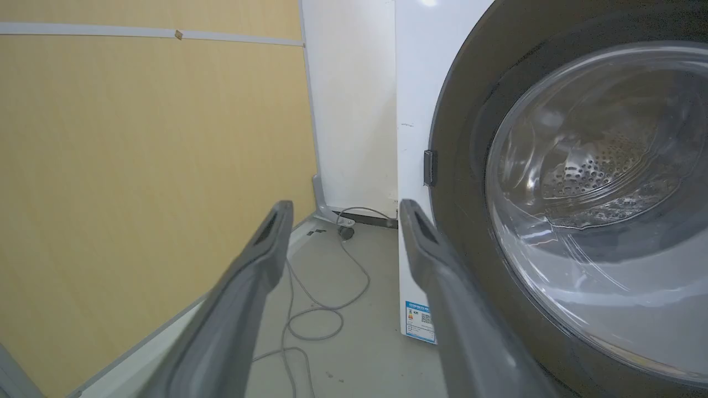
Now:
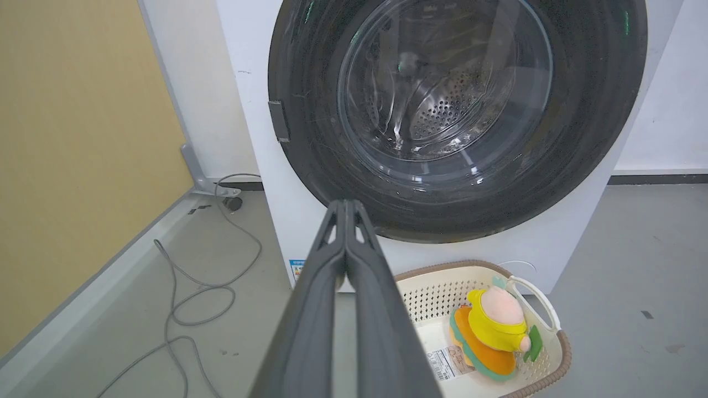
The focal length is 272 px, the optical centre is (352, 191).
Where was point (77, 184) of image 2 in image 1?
[240, 199]
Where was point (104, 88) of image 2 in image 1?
[271, 126]
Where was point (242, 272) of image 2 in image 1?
[351, 301]
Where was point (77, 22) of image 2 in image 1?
[263, 76]
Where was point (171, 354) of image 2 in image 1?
[284, 361]
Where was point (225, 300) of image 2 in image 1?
[335, 324]
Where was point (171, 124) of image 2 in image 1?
[309, 157]
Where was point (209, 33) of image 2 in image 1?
[354, 85]
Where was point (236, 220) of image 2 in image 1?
[349, 249]
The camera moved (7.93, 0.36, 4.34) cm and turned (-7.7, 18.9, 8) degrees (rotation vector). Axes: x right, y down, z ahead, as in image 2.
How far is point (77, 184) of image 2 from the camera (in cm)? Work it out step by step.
In image 1: (240, 199)
Lens distortion: too large to triangulate
Estimated depth ~ 66.3 cm
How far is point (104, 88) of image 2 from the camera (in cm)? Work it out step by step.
In image 1: (271, 126)
Lens distortion: too large to triangulate
Estimated depth ~ 71.2 cm
